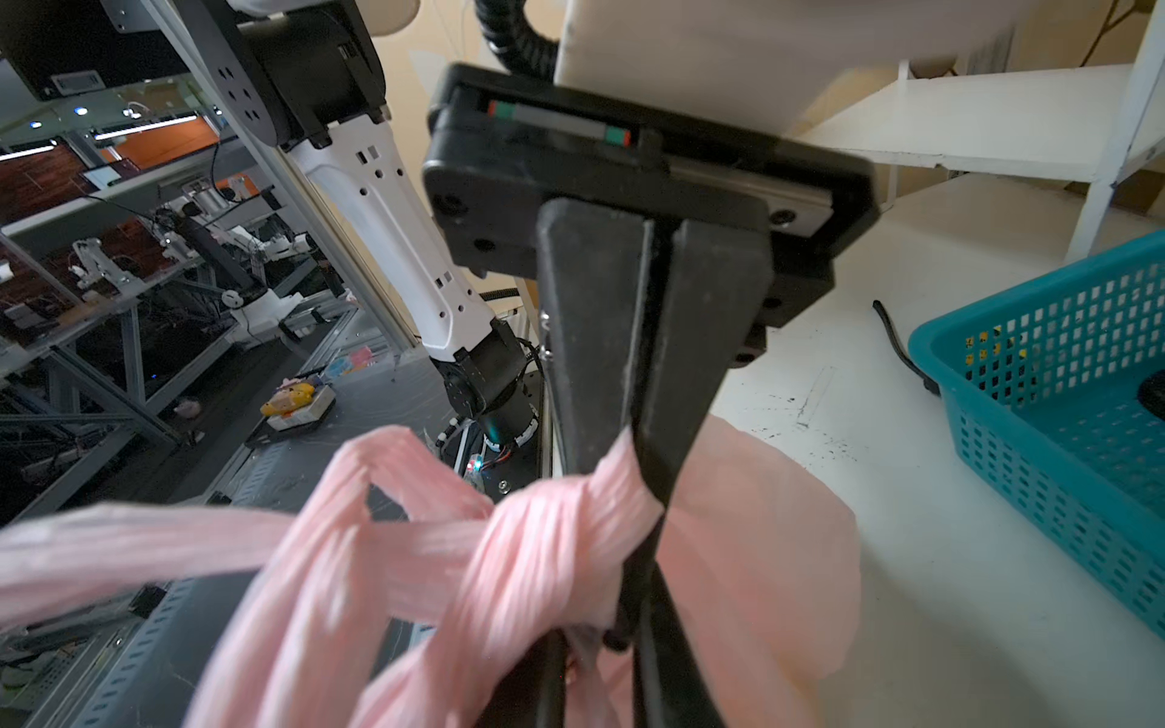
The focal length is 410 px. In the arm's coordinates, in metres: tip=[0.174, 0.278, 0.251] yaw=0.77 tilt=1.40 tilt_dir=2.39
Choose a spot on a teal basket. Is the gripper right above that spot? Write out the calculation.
Teal basket: at (1041, 360)
Going straight down, the gripper lands at: (592, 587)
Error right in the image ~ 0.306 m
Error up in the image ~ 0.199 m
Image right, in the arm's axes = (cos(yaw), sin(yaw)) = (cos(0.77), sin(0.77)) = (0.718, 0.696)
Image up, in the arm's axes = (-sin(yaw), cos(yaw)) = (-0.696, 0.718)
Move = error right * image right + error up * image up = 0.306 * (0.718, 0.696) + 0.199 * (-0.696, 0.718) = (0.081, 0.356) m
Goal = tip + move = (0.174, 0.278) + (0.081, 0.356) = (0.255, 0.634) m
Distance to move = sqrt(0.081**2 + 0.356**2) = 0.365 m
Lined up (within 0.02 m)? 0.365 >= 0.02, so no
